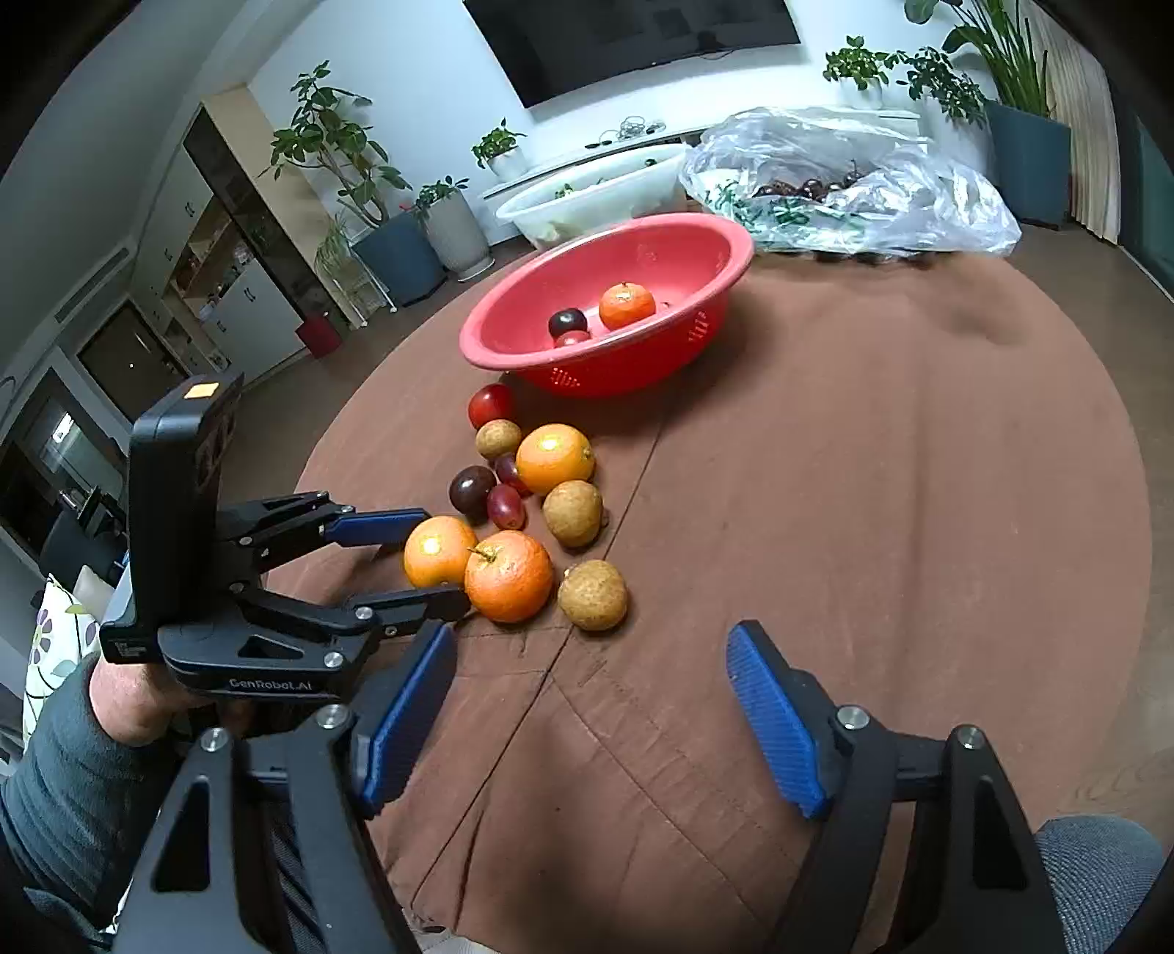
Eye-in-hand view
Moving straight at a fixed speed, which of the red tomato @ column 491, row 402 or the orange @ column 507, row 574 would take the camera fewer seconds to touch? the orange
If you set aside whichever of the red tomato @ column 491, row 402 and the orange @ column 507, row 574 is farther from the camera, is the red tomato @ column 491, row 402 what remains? no
